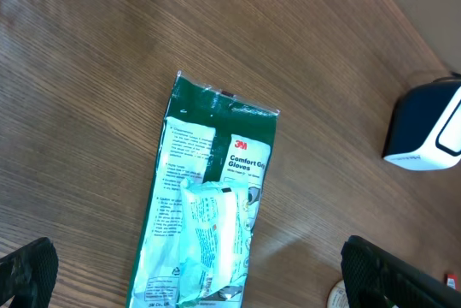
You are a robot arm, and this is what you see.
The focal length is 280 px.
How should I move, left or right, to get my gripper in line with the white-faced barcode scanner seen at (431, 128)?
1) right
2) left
1
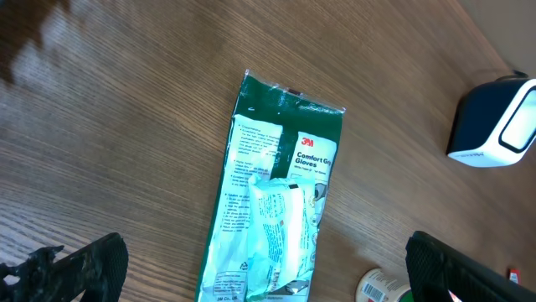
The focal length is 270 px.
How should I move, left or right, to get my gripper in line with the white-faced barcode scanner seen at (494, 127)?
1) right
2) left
1
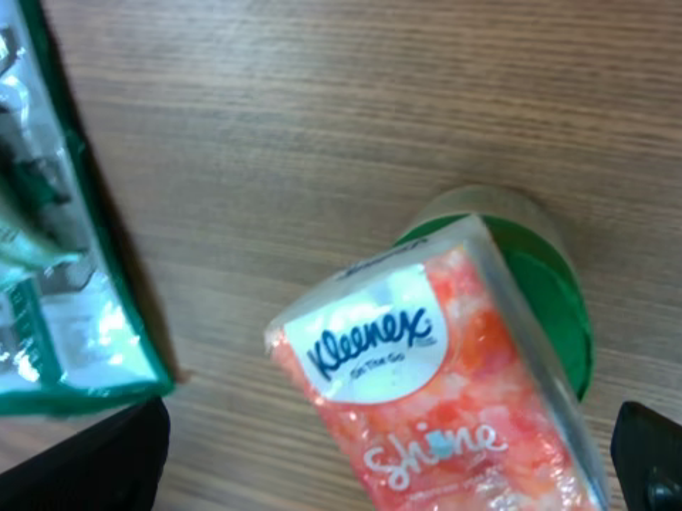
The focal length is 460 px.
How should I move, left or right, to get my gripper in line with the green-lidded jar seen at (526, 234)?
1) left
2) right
2
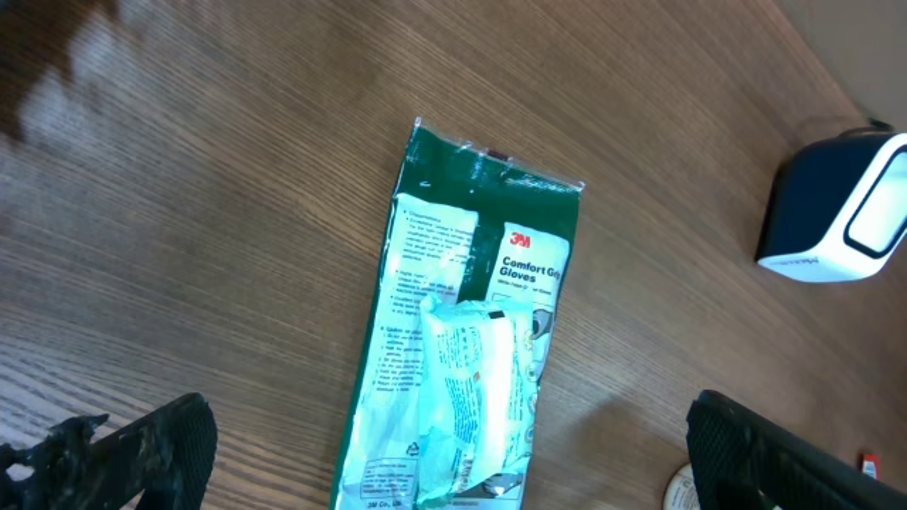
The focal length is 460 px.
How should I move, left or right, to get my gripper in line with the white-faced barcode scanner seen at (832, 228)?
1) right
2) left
1
